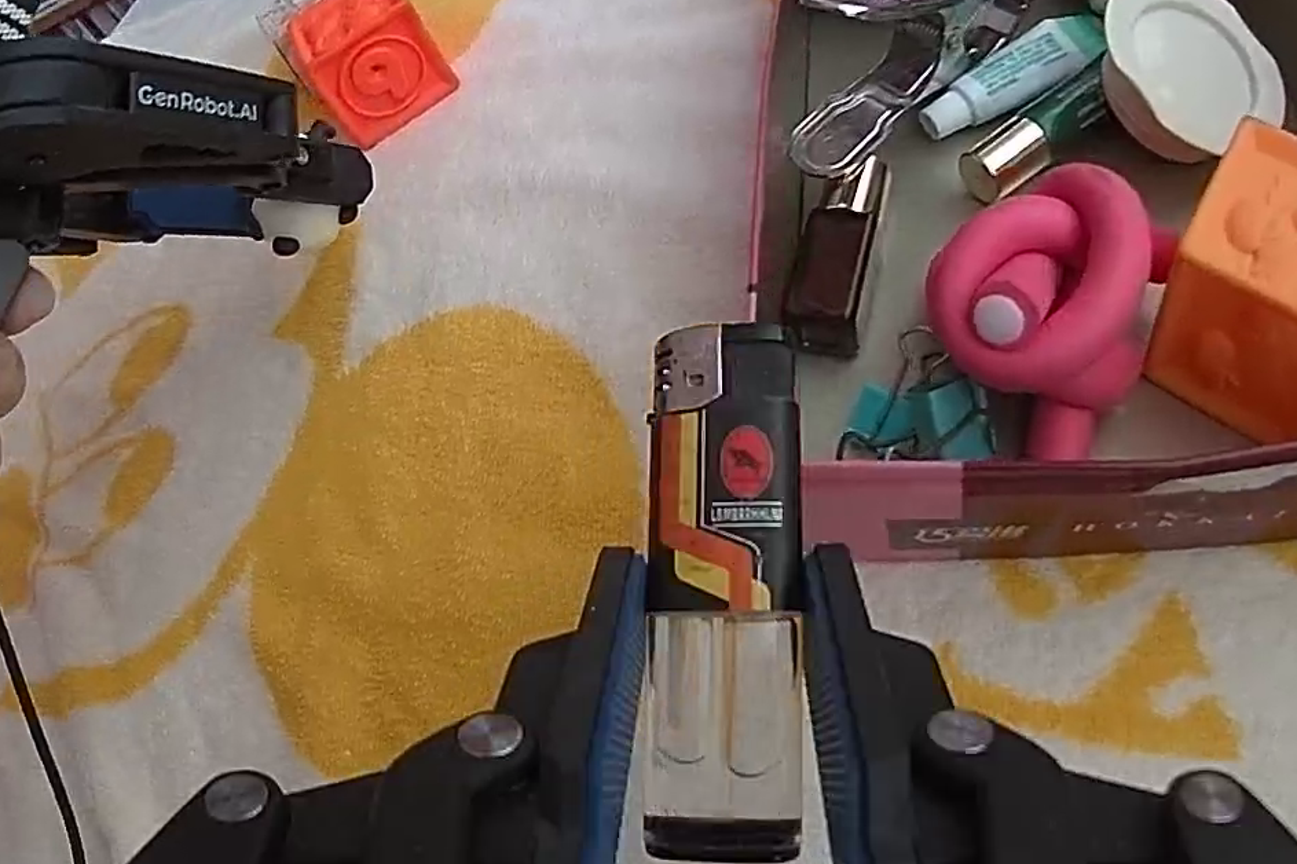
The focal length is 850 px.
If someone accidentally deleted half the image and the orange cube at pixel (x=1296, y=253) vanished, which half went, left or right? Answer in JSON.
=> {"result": "right"}
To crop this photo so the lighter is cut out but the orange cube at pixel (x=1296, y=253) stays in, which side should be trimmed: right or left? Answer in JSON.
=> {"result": "left"}
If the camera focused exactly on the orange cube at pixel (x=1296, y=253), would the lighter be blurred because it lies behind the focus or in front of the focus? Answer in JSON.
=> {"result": "in front of the focus"}
